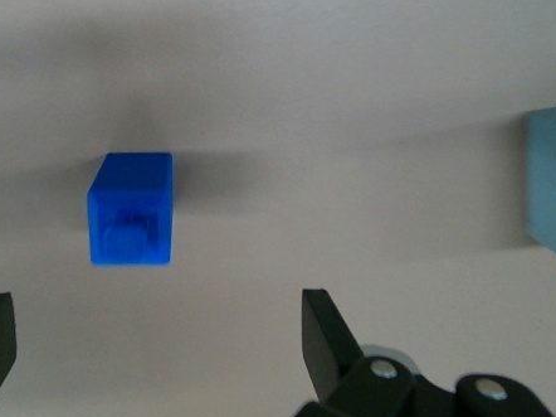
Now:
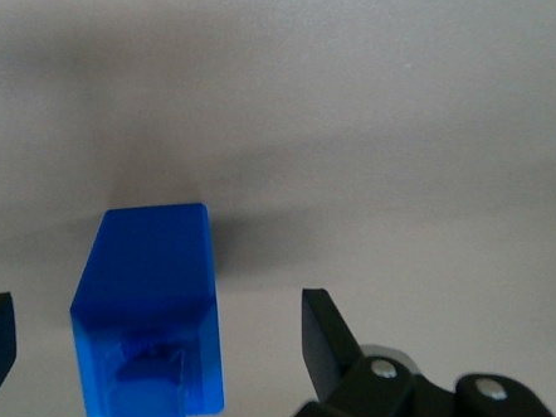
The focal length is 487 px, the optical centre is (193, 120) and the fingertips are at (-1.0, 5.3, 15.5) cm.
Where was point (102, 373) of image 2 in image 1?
[103, 224]
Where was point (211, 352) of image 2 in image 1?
[165, 224]
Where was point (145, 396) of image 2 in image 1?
[125, 240]
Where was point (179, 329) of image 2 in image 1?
[147, 207]
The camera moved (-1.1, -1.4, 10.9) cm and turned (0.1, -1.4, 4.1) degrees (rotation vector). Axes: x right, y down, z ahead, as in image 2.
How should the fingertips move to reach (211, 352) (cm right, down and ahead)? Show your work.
In image 1: (165, 224)
Lens distortion: small
Without the rotation = (165, 224) rotated by (-0.1, 1.4, -4.1) degrees = (184, 226)
Disparity in y = 226 - 352 = -126 px
Pixels from centre = 226 - 120 = 106 px
Depth = (focal length · move down - pixels from centre · move ahead) / disparity = (487 · (-1.4) - 106 · 10.9) / (-126) = (-681.8 - 1155.4) / (-126) = -1837.2 / (-126) = 14.6 cm
Right of the camera = (x - centre x) · depth / focal length = (211 - 193) · 14.6 / 487 = 0.5 cm
Down from the camera = (y - centre y) · depth / focal length = (352 - 120) · 14.6 / 487 = 7.0 cm
Offset = (right, down, depth) - fingertips = (0.5, 7.0, 14.6) - (-1.0, 5.3, 15.5) = (1.5, 1.7, -0.9) cm
Between the fingers? maybe
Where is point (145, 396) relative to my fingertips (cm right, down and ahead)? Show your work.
In image 1: (125, 240)
Lens distortion: small
Without the rotation = (125, 240) rotated by (-0.1, 1.4, -4.1) degrees = (146, 245)
Disparity in y = 245 - 396 = -151 px
Pixels from centre = 245 - 120 = 125 px
Depth = (focal length · move down - pixels from centre · move ahead) / disparity = (487 · (-1.4) - 125 · 10.9) / (-151) = (-681.8 - 1362.5) / (-151) = -2044.3 / (-151) = 13.5 cm
Right of the camera = (x - centre x) · depth / focal length = (145 - 193) · 13.5 / 487 = -1.3 cm
Down from the camera = (y - centre y) · depth / focal length = (396 - 120) · 13.5 / 487 = 7.7 cm
Offset = (right, down, depth) - fingertips = (-1.3, 7.7, 13.5) - (-1.0, 5.3, 15.5) = (-0.3, 2.4, -2.0) cm
Between the fingers? no
